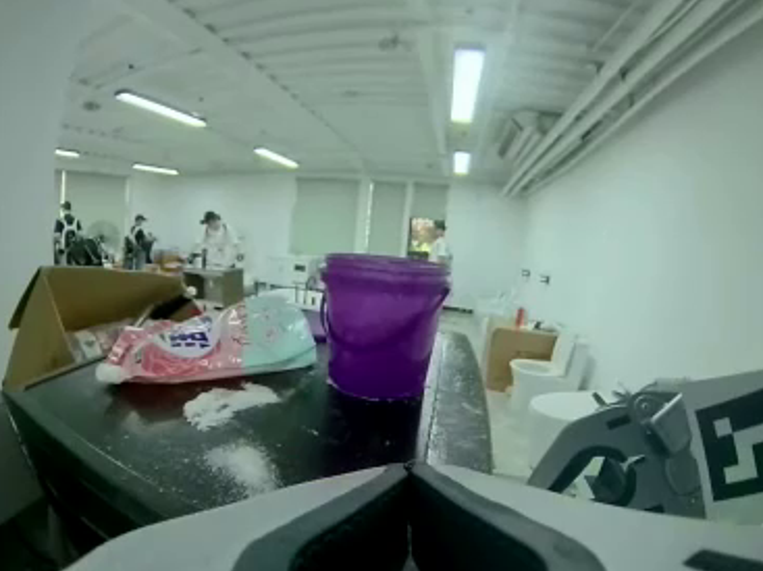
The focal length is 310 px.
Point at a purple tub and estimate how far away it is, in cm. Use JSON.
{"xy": [383, 324], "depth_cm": 34.5}
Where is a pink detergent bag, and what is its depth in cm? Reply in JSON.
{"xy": [202, 343], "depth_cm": 35.1}
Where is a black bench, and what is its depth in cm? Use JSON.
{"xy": [138, 455], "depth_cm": 20.4}
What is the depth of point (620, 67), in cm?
129.4
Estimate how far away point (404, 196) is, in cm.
466.9
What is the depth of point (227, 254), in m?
4.09
